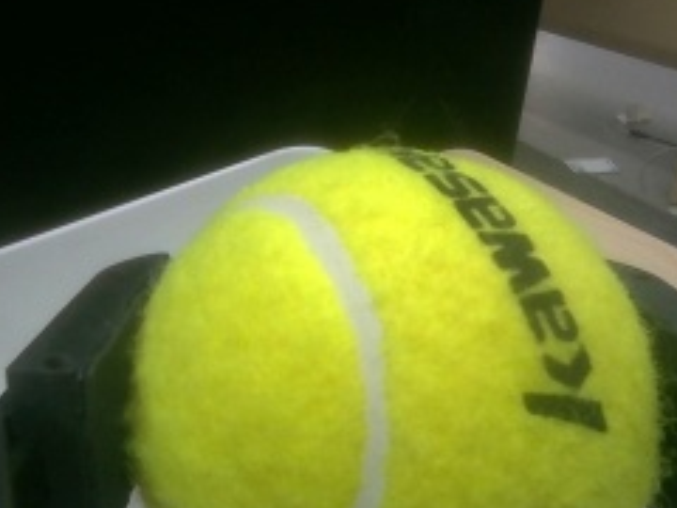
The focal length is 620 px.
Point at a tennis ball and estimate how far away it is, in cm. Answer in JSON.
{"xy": [393, 413], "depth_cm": 5.6}
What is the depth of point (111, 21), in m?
1.000
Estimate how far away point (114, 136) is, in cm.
112.3
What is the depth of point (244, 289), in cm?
6.3
